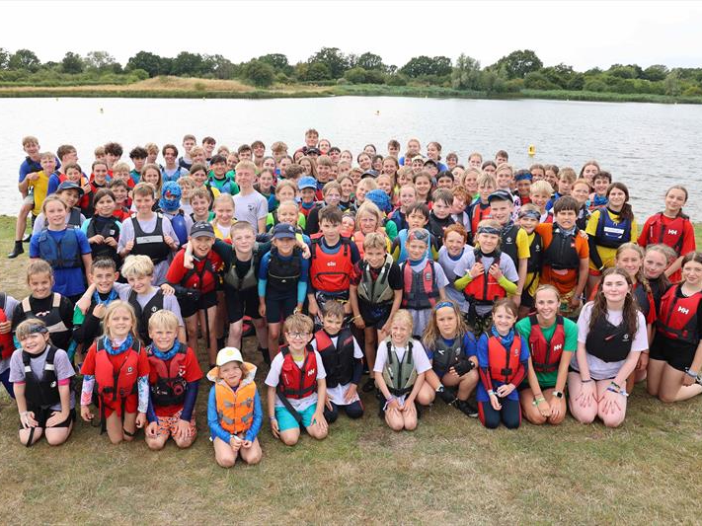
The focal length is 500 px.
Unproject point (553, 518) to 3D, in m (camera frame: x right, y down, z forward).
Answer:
(1.51, 1.91, 3.76)

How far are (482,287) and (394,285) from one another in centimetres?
97

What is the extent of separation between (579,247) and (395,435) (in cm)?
313

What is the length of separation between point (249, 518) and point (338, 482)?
77 centimetres

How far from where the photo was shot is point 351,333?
5.28 m

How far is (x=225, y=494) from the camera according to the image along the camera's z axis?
3.90 meters

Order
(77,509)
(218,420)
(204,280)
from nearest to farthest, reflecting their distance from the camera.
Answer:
(77,509) → (218,420) → (204,280)

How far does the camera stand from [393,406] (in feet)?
16.1

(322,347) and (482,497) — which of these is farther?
(322,347)

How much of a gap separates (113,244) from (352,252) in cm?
289

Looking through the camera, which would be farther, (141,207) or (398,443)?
(141,207)

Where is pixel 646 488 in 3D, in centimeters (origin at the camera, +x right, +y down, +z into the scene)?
(236, 181, 407)

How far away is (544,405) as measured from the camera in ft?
16.2

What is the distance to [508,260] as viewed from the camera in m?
5.49

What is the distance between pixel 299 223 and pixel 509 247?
8.94 ft

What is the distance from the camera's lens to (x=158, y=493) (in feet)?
12.8

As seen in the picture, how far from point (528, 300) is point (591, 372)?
1.18 meters

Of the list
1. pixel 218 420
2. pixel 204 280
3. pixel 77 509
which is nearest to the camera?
pixel 77 509

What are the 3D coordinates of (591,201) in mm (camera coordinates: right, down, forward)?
(3825, -974, 8046)

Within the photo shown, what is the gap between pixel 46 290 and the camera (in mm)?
4796

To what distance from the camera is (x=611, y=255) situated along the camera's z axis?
20.8ft

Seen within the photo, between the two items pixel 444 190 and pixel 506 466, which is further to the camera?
pixel 444 190

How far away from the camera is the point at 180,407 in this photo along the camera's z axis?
4696mm
